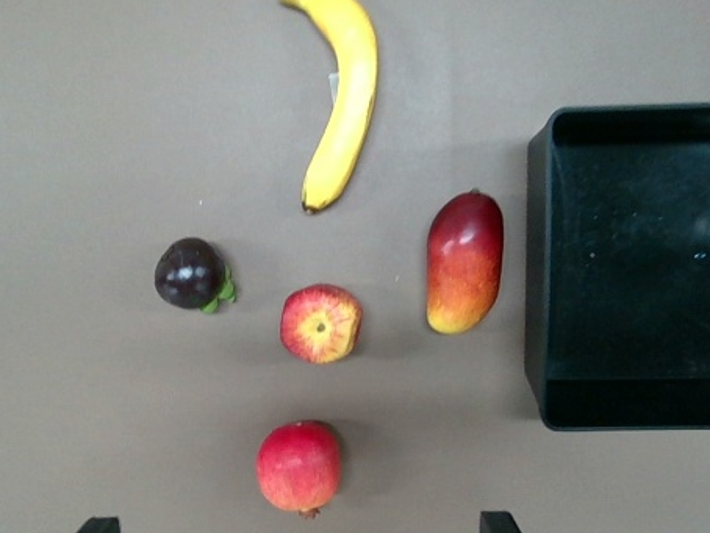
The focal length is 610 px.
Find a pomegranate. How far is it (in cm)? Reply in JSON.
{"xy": [297, 465], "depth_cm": 51.7}
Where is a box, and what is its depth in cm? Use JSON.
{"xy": [684, 241], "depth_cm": 52.3}
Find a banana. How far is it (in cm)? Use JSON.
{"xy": [332, 10], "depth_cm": 47.8}
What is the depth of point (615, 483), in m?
0.568
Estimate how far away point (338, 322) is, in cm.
50.3
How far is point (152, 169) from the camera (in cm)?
54.4
